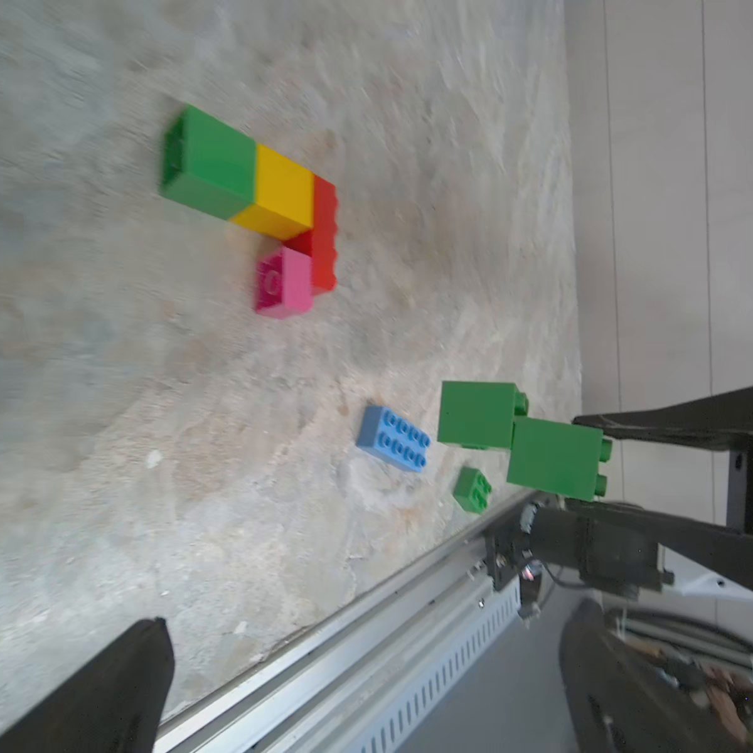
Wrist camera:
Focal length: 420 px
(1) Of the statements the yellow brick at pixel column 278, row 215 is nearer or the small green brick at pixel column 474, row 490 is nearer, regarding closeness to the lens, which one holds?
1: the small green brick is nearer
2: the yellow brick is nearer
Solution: 2
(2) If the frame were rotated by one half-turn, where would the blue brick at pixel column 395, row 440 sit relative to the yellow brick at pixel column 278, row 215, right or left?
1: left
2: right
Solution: 1
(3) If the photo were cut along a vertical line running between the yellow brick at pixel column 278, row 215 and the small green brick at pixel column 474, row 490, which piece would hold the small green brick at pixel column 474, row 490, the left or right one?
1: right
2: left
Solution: 1
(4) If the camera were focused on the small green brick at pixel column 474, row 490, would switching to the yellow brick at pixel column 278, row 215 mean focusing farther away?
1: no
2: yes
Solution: 1
